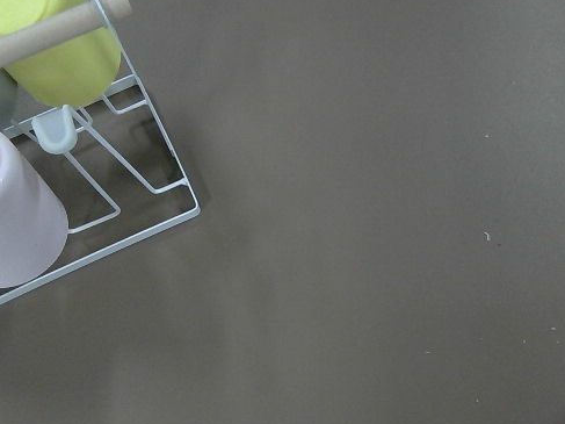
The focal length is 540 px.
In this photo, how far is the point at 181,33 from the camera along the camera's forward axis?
0.486 m

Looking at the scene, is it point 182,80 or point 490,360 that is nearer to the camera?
point 490,360

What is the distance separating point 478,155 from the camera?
0.455 metres

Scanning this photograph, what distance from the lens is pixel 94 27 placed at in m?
0.290

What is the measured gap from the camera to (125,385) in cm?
39.4

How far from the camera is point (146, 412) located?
388mm

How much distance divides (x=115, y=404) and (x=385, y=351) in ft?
0.671

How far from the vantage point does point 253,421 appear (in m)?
0.387

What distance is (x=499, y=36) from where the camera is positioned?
490 mm

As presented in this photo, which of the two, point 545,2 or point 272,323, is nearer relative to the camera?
point 272,323

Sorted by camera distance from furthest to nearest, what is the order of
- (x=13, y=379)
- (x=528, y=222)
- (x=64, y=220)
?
(x=528, y=222) → (x=13, y=379) → (x=64, y=220)

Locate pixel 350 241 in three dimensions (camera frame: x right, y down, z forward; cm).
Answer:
(5.5, 2.3, 43.0)

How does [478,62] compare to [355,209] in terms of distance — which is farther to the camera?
[478,62]

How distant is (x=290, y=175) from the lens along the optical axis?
17.58 inches

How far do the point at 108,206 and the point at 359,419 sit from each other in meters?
0.256

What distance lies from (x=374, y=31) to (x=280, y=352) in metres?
0.292

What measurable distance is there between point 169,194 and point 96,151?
0.241 ft

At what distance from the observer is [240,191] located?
0.442 meters

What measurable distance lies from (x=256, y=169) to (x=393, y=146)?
116 millimetres

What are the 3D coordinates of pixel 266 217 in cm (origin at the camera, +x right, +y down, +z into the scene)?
(-1.3, 0.5, 43.5)

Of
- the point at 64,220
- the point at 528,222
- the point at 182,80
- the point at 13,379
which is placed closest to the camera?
the point at 64,220

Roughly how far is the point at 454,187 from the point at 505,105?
0.091 meters

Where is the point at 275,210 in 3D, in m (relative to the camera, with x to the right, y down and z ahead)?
(-0.006, -0.001, 0.437)
